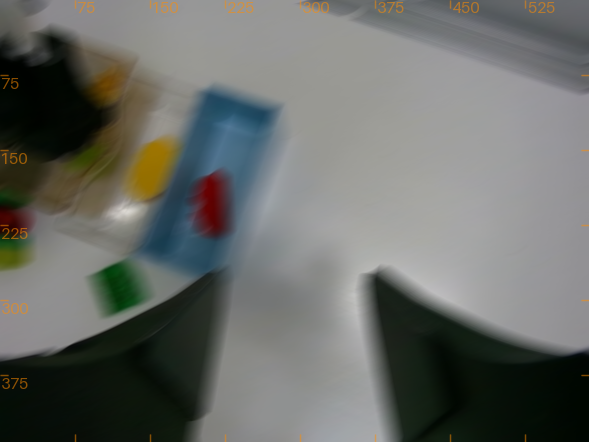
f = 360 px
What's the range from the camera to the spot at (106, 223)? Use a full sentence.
Along the camera's viewing axis, the spot at (106, 223) is 39.1 centimetres out.
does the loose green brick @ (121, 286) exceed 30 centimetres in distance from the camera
yes
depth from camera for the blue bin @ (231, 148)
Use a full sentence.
The estimated depth of the blue bin @ (231, 148) from the camera is 39.4 centimetres.
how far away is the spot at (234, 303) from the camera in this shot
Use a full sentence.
In this image, the depth of the spot at (234, 303) is roughly 37.4 centimetres.
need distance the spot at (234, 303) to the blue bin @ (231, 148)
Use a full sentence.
A string stretched from the spot at (234, 303) to the blue bin @ (231, 148) would measure 16.5 centimetres.
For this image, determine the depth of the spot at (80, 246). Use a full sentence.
From the viewpoint of this photo, the spot at (80, 246) is 38.9 centimetres away.
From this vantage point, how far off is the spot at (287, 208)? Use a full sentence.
Relative to the camera, the spot at (287, 208) sits at a depth of 38.6 centimetres.
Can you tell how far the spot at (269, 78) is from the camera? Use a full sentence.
The spot at (269, 78) is at a depth of 40.7 centimetres.
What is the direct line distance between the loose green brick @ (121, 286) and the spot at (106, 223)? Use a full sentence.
The 3D distance between the loose green brick @ (121, 286) and the spot at (106, 223) comes to 7.6 centimetres.
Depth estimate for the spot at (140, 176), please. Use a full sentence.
The depth of the spot at (140, 176) is 36.3 centimetres.
